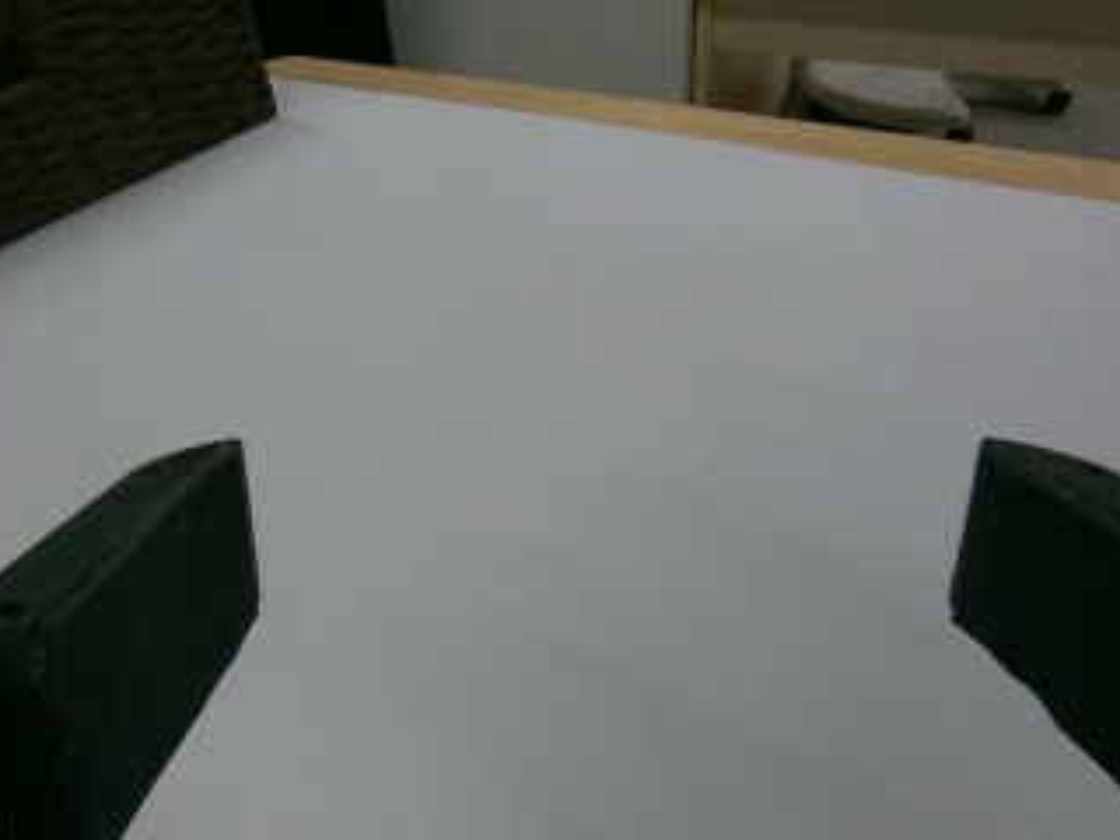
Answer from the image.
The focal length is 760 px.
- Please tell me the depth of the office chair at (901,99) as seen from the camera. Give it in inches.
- 65 inches
